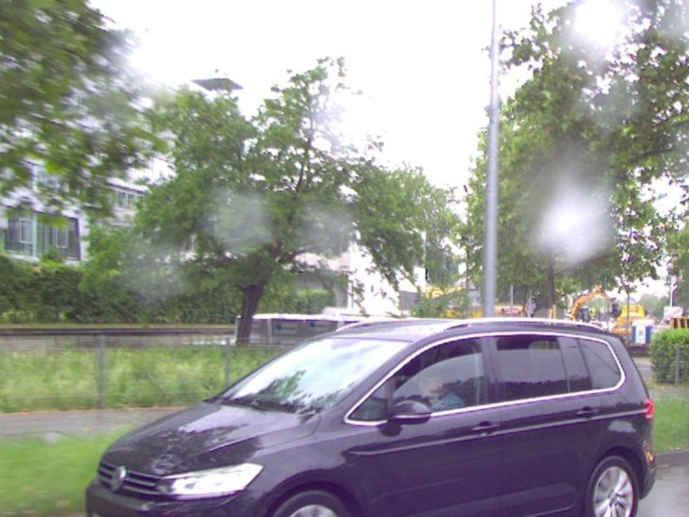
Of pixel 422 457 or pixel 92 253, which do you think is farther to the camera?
pixel 92 253

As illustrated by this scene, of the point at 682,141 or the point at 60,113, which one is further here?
the point at 682,141

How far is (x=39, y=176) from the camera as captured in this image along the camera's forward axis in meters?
11.1

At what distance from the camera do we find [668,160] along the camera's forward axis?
66.5 feet

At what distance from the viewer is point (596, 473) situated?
6.66 metres

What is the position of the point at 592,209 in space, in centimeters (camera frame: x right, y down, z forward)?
(1098, -206, 4028)

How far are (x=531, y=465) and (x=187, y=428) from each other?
2.34 meters

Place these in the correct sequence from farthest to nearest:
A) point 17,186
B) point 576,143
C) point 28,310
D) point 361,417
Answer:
point 28,310 > point 576,143 > point 17,186 > point 361,417

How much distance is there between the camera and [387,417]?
559cm

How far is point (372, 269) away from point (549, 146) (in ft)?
31.6

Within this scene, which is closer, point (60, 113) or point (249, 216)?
point (60, 113)

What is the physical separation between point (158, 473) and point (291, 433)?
0.87 m

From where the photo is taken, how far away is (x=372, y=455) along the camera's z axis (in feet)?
18.1

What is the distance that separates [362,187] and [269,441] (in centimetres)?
2124

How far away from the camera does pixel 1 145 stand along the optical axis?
11.6 m

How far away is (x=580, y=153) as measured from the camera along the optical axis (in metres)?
17.6

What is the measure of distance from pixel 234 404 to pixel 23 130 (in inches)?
236

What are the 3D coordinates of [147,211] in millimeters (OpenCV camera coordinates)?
(-5395, -1210, 26218)

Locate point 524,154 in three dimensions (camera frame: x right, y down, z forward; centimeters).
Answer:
(352, -193, 1791)

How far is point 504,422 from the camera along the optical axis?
19.9 feet

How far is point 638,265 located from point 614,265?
1.12 metres

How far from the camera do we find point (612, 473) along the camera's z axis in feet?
23.0

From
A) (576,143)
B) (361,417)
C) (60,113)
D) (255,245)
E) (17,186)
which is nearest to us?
(361,417)
